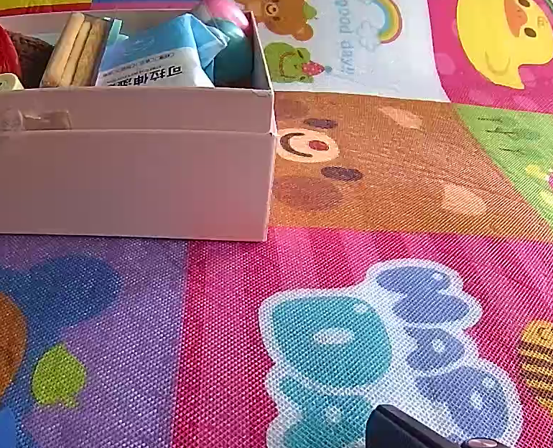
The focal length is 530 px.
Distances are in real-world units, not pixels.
Give me the direct distance from the spot at (456, 298) to the spot at (493, 396). Answer in a sentence. -> That's roughly 5.2 cm.
camera distance: the cartoon-patterned mat @ (434, 201) less than the pink cardboard box @ (67, 180)? -> no
How far does the spot at (431, 204) lie from the point of view of this shot? Answer in a sentence. -> It's about 28.0 cm away.
Depth to the spot at (323, 364), please. Tell me briefly. -> Roughly 17.6 cm.
please estimate depth for the spot at (493, 396)
Answer in a sentence. -> It's roughly 17.0 cm from the lens.
For this image, determine the depth of the spot at (456, 298). Tell me briefly. -> Looks like 21.4 cm.
does the spot at (485, 368) sit closer to the lens than the spot at (371, 198) does -> yes
